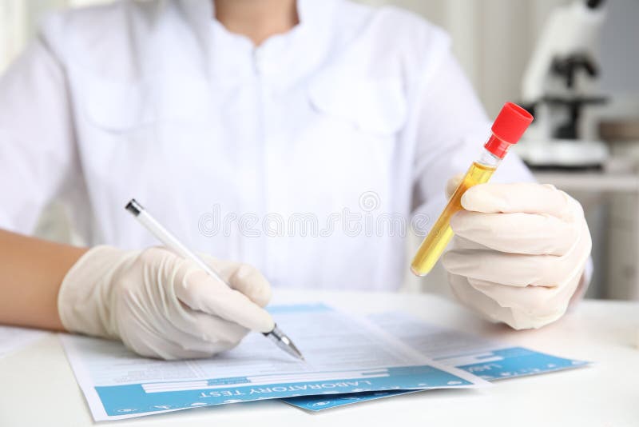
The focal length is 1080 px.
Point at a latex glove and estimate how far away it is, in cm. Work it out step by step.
Pixel: (162, 302)
Endpoints: (60, 291), (269, 315)
Apparent span = sqrt((269 - 60)^2 + (315 - 291)^2) = 210 px
Real span ≈ 12.1 cm
Distance = focal length * real span / apparent span = 1080 * 12.1 / 210 = 62.2 cm
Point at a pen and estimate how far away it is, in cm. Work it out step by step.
Pixel: (204, 265)
Endpoints: (127, 203), (303, 358)
Apparent span = sqrt((303 - 127)^2 + (358 - 203)^2) = 235 px
Real span ≈ 13.5 cm
Distance = focal length * real span / apparent span = 1080 * 13.5 / 235 = 62.0 cm
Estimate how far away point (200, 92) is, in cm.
94.2
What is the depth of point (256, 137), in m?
0.925
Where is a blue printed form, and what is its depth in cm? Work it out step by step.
Pixel: (257, 368)
Endpoints: (78, 381), (484, 381)
Apparent span = 484 - 78 = 406 px
Real span ≈ 22.1 cm
Distance = focal length * real span / apparent span = 1080 * 22.1 / 406 = 58.8 cm
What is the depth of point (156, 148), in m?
0.925
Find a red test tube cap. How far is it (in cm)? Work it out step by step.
Pixel: (508, 129)
Endpoints: (493, 153), (521, 107)
Apparent span = sqrt((521 - 493)^2 + (153 - 107)^2) = 54 px
Real span ≈ 2.7 cm
Distance = focal length * real span / apparent span = 1080 * 2.7 / 54 = 54.0 cm
